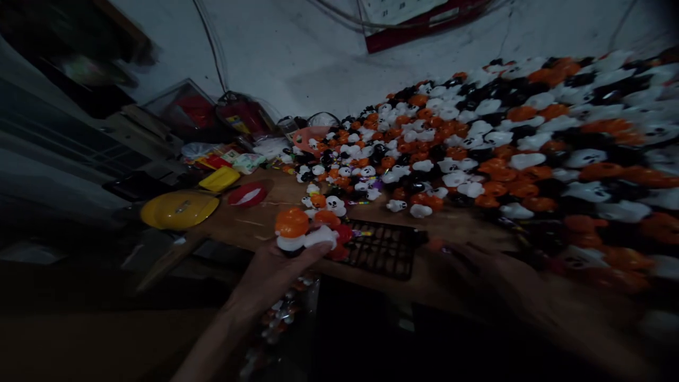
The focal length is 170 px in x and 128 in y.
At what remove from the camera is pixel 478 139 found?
1.182ft

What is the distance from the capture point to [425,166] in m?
0.39

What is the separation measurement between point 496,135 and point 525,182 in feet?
0.44

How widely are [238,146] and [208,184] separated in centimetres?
41.9

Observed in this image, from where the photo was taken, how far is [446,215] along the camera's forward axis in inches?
14.00

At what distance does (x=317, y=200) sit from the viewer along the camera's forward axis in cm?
35.9

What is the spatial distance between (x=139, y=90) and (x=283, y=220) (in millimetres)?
1951

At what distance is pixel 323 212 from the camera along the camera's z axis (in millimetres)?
310

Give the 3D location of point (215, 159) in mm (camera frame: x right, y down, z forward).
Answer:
(-697, -219, 908)

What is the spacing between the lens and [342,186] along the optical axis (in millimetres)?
479

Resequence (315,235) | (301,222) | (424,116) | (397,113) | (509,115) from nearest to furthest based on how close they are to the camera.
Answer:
(301,222)
(315,235)
(509,115)
(424,116)
(397,113)

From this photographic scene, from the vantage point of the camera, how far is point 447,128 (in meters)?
0.40

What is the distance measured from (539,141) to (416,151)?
213 millimetres

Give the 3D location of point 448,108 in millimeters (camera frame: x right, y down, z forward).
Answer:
(256, -263, 406)

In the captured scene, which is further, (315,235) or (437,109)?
(437,109)

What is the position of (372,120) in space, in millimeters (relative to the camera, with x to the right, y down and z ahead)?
(104, -327, 596)

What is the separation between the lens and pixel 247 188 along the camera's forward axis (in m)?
0.70

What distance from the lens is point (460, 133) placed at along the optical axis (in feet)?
1.28

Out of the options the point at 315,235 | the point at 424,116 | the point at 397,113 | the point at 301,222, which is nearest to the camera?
the point at 301,222

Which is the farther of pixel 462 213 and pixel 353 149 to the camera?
pixel 353 149

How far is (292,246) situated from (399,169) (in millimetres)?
326

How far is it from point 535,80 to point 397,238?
535 millimetres

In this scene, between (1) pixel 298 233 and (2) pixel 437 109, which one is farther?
(2) pixel 437 109
